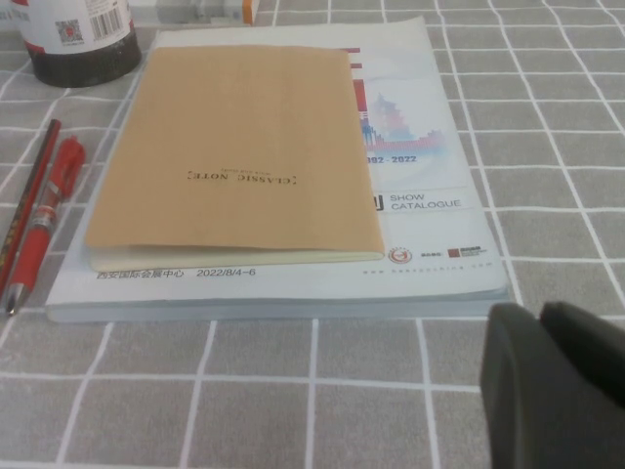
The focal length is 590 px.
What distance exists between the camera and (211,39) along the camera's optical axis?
0.474 meters

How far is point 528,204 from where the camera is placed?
33.9cm

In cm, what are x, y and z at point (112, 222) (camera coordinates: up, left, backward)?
(0.9, 9.3, -28.7)

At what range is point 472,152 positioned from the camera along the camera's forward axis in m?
0.378

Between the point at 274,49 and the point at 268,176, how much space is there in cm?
15.6

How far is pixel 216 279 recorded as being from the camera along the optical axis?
0.282 meters

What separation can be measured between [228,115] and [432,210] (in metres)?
0.139

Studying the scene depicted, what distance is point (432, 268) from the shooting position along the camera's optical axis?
0.941 feet

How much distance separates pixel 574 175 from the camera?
359 millimetres

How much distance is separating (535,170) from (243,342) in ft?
0.699

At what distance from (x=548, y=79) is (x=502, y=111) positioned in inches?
2.51

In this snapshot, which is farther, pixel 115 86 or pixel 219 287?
pixel 115 86

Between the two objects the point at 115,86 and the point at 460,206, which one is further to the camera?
the point at 115,86

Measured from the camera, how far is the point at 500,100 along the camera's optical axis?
1.398 feet

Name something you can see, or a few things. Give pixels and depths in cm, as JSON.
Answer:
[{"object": "notebook", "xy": [235, 157], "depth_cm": 33.3}, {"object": "table", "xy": [294, 411], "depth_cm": 24.3}, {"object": "catalogue", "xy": [420, 147], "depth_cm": 36.3}]

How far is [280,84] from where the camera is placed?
1.312ft

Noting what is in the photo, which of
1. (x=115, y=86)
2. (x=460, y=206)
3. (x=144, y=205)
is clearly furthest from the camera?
(x=115, y=86)

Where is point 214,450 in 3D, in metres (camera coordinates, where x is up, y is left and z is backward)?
(-0.082, 0.035, -0.232)
